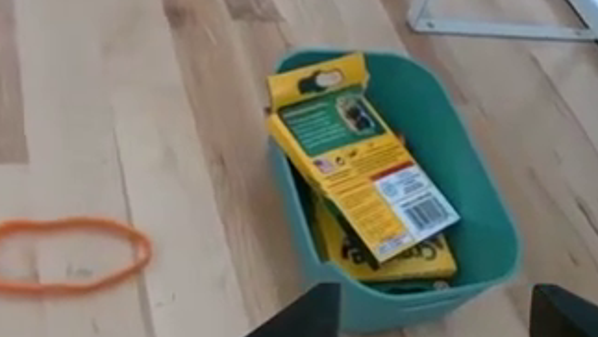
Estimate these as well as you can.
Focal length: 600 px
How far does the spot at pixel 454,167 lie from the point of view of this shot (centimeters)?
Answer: 34.1 centimeters
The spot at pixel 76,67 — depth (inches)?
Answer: 14.7 inches
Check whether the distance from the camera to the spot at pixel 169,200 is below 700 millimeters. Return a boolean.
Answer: True
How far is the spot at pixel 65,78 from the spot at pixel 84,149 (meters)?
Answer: 0.052 meters
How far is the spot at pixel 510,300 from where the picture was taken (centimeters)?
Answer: 34.4 centimeters
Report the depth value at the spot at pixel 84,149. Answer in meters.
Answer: 0.339 meters
